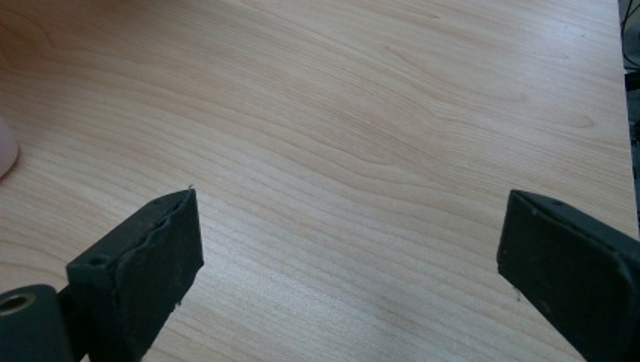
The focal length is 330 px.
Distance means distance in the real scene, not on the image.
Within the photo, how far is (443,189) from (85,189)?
16.8cm

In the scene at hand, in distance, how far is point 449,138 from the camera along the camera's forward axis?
18.1 cm

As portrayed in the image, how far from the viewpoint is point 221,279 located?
132 millimetres

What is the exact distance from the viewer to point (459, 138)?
0.596ft

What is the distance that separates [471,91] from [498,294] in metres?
0.123

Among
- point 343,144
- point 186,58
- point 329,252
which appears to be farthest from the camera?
point 186,58

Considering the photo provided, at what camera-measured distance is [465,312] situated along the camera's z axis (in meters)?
0.133

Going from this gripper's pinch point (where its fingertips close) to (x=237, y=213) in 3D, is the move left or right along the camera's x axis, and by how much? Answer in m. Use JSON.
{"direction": "left", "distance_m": 0.046}

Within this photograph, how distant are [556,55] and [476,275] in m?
0.180

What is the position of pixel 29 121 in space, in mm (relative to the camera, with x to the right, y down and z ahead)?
(-147, -30, 165)

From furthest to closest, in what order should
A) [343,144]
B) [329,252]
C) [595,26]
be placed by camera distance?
[595,26], [343,144], [329,252]

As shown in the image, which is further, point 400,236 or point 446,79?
point 446,79

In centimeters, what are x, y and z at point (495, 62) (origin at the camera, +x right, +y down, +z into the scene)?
(11.7, -7.9, 21.7)

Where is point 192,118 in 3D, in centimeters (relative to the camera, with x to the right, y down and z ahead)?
(-6.8, -3.3, 17.4)

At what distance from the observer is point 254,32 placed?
0.706 feet

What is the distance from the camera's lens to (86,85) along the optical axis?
0.593 ft

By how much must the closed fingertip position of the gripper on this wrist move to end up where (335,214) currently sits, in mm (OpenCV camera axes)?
(-1, 9, 39)

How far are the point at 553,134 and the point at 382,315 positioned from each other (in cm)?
14.8

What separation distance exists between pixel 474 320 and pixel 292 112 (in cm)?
13.2

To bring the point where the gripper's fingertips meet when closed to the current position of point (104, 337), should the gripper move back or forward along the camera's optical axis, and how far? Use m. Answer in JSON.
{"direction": "back", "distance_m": 0.053}

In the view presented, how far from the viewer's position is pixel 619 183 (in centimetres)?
17.3

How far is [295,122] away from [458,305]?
0.117 metres

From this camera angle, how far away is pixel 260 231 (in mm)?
144

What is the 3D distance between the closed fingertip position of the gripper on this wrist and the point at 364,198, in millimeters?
47

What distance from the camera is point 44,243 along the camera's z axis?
133 millimetres

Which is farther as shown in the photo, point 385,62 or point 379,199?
point 385,62

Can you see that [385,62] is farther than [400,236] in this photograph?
Yes
